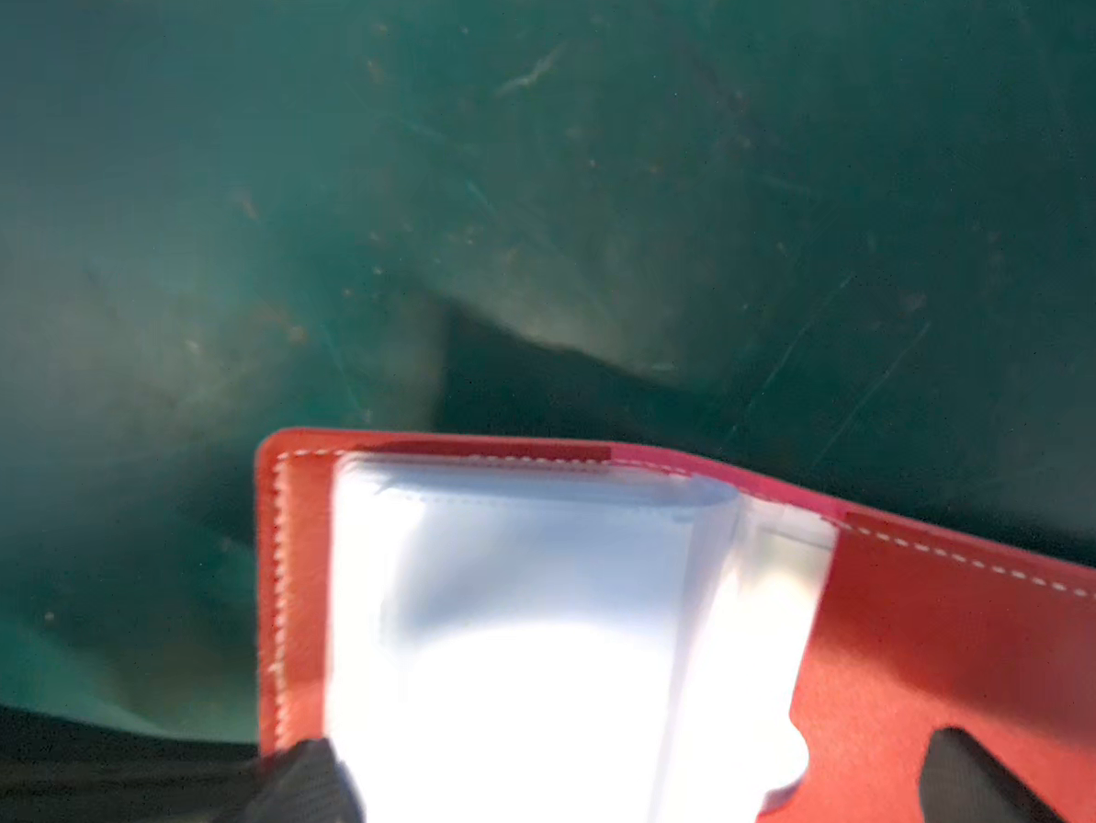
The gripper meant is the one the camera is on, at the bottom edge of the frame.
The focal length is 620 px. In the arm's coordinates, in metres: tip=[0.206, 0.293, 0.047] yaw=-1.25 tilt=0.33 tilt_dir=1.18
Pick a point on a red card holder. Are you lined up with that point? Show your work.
Red card holder: pixel (1023, 648)
Spot straight below the gripper: (622, 739)
Offset right in the picture ~ 0.065 m
Offset up in the picture ~ 0.014 m
Picture right, in the arm's axes = (cos(yaw), sin(yaw)) = (cos(-1.25), sin(-1.25)) = (0.315, -0.949)
Picture up, in the arm's axes = (-sin(yaw), cos(yaw)) = (0.949, 0.315)
Move = offset right * picture right + offset up * picture up = 0.065 * (0.315, -0.949) + 0.014 * (0.949, 0.315) = (0.034, -0.057) m
Target = tip + move = (0.206, 0.293) + (0.034, -0.057) = (0.240, 0.236) m
Length of the move = sqrt(0.034**2 + (-0.057)**2) = 0.066 m
Lined up (within 0.02 m)? 0.066 >= 0.02, so no
